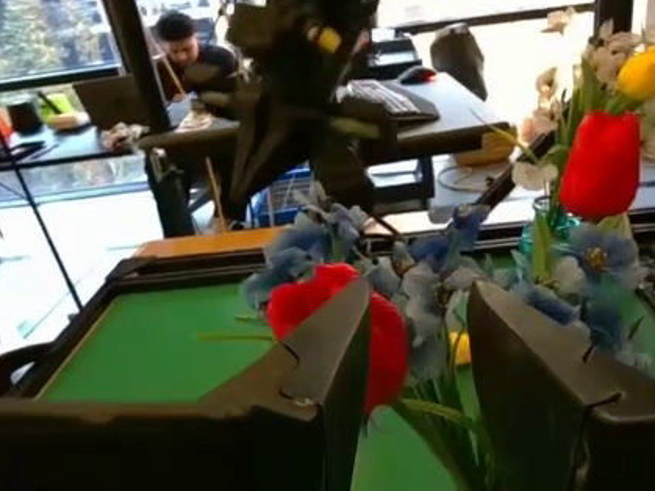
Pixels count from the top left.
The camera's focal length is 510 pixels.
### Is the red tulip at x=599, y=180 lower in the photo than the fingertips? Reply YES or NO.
NO.

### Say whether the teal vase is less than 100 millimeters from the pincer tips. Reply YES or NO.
NO.

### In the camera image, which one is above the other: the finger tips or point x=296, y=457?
The finger tips.

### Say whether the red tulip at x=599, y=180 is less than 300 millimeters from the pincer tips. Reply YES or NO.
YES.

